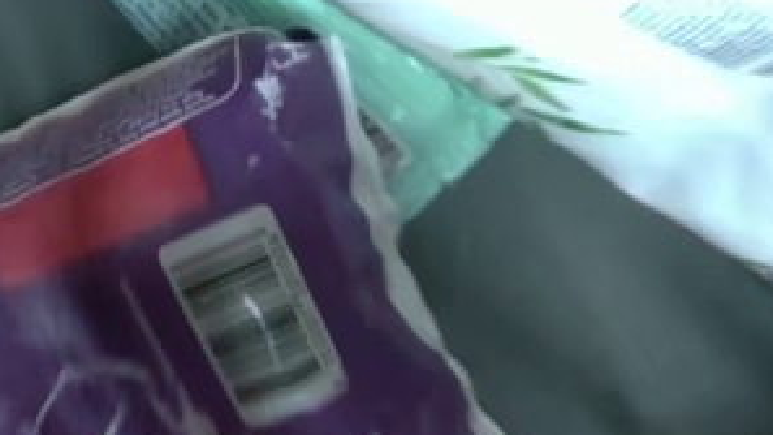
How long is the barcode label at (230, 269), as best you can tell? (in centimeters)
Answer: About 3.2 centimetres
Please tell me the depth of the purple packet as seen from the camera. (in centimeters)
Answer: About 13.4 centimetres
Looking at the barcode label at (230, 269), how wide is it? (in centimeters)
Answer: About 1.8 centimetres
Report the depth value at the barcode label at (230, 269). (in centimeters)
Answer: About 13.3 centimetres
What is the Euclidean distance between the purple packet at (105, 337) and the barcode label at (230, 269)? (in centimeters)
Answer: About 2.3 centimetres
